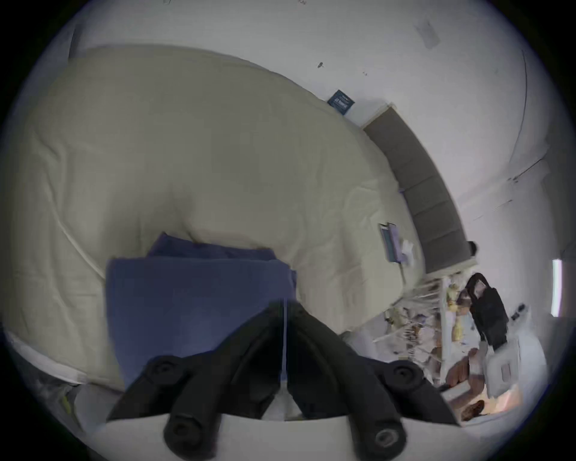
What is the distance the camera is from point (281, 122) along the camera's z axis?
41.1 centimetres

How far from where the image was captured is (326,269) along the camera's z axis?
0.323 meters

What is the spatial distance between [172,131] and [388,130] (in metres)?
1.243

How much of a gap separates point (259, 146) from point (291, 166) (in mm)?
81

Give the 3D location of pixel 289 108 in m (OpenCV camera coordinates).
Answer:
(0.004, -0.419, 0.484)

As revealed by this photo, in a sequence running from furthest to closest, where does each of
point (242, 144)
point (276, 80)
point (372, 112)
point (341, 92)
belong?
point (372, 112), point (341, 92), point (276, 80), point (242, 144)

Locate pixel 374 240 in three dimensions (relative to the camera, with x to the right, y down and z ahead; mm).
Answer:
(267, 30, 486)

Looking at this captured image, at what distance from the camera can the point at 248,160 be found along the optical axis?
29.0 centimetres

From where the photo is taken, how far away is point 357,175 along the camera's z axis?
568 mm

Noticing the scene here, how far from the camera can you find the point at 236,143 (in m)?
0.287

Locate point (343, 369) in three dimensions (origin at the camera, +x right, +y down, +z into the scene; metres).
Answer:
(0.020, 0.050, 0.047)

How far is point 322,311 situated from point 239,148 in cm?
33.9

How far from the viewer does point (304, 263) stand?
11.49 inches

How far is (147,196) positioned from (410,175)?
1.123m

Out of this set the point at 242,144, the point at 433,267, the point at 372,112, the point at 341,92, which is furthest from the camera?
the point at 372,112

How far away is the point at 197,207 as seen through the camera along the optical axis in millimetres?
206

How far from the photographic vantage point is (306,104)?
604 millimetres

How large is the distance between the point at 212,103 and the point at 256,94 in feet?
0.648

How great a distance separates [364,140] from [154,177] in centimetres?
107.0

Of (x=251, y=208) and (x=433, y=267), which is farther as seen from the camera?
(x=433, y=267)

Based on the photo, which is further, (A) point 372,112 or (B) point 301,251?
(A) point 372,112

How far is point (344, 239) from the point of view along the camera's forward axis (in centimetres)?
38.8

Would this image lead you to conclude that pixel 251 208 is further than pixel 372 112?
No
